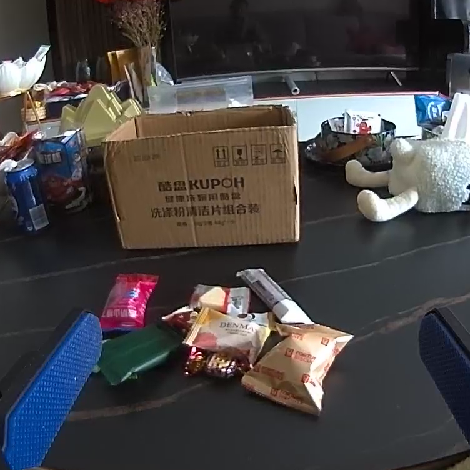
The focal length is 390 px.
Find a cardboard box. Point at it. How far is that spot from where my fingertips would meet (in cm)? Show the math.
Where the fingertips would meet: pixel (264, 300), depth ≈ 12.9 cm
Cardboard box: pixel (190, 177), depth ≈ 44.2 cm
Ahead = object depth − fingertip depth = 44.2 − 12.9 = 31.3 cm
Right of the fingertips ≈ -8.2 cm
Down from the fingertips ≈ -5.6 cm
Straight-line distance = √(ahead² + right² + down²) = √(31.3² + (-8.2)² + (-5.6)²) = 32.8 cm
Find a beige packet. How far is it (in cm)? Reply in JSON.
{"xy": [291, 372], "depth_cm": 27.1}
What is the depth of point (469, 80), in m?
1.94
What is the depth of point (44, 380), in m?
0.07
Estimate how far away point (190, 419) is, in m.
0.26
